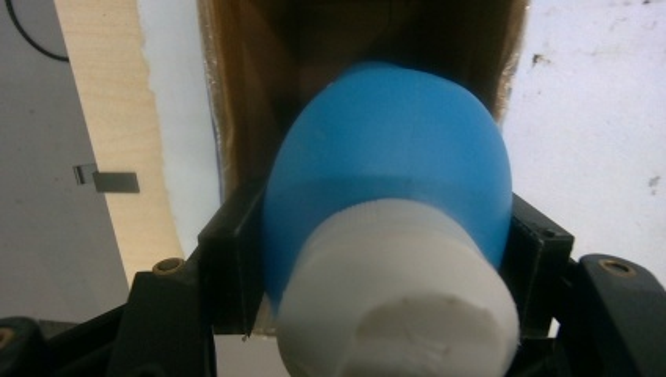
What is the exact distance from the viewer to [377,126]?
0.251 feet

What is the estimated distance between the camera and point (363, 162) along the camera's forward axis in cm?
7.5

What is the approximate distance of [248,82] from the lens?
144 mm

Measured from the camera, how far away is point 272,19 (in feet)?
0.593

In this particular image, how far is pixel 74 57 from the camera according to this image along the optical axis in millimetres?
296

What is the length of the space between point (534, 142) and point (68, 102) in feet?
3.798

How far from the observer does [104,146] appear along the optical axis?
0.322 m

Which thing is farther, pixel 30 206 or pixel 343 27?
pixel 30 206

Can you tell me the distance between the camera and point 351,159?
0.075 metres

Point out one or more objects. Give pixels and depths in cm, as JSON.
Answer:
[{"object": "blue bottle", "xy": [388, 165], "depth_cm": 7.4}, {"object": "white cap", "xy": [393, 299], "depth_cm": 5.0}]

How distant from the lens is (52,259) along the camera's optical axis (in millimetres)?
1147

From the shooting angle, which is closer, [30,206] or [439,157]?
[439,157]

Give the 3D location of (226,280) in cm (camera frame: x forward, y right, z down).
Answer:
(7.6, -2.4, 2.0)

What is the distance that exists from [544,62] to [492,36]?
0.586 feet

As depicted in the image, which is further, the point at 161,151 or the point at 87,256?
the point at 87,256

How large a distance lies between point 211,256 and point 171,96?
25.4 cm

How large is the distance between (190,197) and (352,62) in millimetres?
189

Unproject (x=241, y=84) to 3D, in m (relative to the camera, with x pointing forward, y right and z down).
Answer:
(0.133, -0.036, -0.041)
